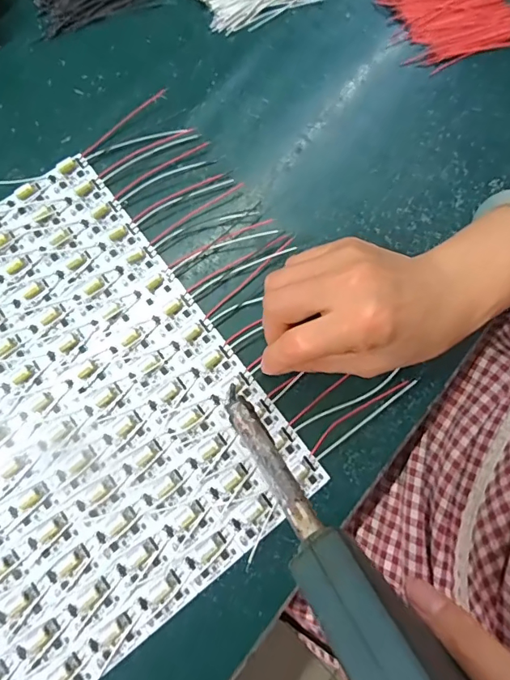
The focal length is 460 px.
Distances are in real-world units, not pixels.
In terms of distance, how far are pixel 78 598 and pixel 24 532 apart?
50 millimetres

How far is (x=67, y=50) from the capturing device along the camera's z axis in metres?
0.339

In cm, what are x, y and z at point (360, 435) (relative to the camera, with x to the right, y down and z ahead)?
(6.8, 6.0, 31.4)

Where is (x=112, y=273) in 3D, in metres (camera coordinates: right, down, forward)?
(-0.100, -0.048, 0.317)

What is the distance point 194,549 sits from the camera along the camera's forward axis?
29.5 cm

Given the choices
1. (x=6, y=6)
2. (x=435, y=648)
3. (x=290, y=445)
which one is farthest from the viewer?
(x=6, y=6)

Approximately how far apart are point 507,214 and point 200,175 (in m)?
0.206

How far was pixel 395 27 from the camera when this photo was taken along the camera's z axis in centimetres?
36.2

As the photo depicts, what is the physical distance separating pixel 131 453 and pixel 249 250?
0.157 m

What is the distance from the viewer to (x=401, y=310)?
24.3 cm

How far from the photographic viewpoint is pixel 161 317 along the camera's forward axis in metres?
0.316

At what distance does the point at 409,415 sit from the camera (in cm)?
31.8

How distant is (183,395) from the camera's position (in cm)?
31.0

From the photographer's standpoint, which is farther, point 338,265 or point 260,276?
point 260,276

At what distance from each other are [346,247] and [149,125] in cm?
18.7

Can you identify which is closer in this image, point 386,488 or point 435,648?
point 435,648

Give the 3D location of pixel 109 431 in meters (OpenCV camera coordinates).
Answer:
(-0.094, 0.057, 0.302)

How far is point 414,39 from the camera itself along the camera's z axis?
358mm

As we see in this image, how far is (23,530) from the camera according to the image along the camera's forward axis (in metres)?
0.291

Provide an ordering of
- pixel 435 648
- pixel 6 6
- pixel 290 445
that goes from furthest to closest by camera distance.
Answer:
1. pixel 6 6
2. pixel 290 445
3. pixel 435 648

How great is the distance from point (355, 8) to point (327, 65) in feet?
0.215

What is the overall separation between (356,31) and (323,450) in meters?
0.330

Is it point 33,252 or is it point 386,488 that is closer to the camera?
point 33,252
